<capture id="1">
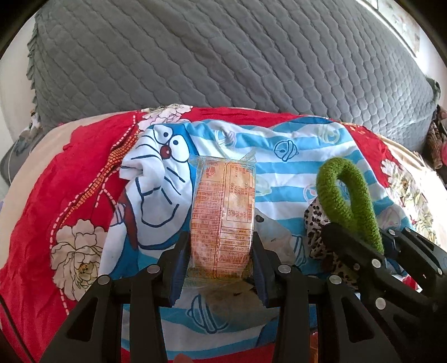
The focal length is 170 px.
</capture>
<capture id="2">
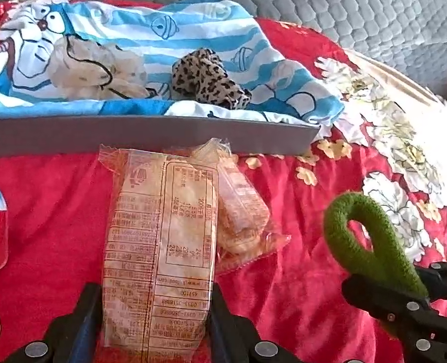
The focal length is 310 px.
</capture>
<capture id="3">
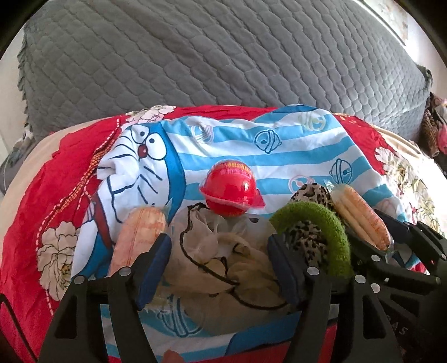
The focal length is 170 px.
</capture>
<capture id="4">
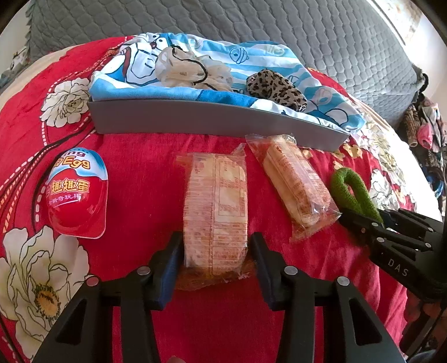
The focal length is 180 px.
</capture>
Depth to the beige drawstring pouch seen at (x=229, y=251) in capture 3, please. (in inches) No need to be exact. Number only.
4
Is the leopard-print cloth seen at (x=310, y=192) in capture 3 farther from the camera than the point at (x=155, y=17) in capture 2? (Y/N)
N
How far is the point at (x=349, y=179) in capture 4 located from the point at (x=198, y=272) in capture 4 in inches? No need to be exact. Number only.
7
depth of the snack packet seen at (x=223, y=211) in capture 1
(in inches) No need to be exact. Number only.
4
